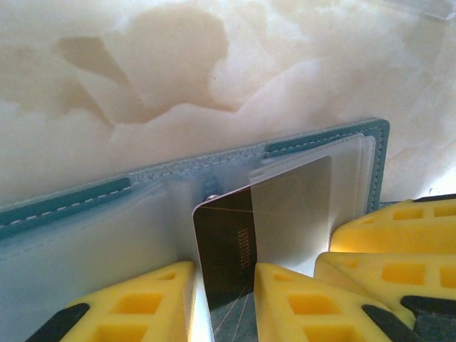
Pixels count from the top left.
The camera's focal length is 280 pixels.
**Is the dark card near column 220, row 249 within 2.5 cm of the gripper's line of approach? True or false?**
true

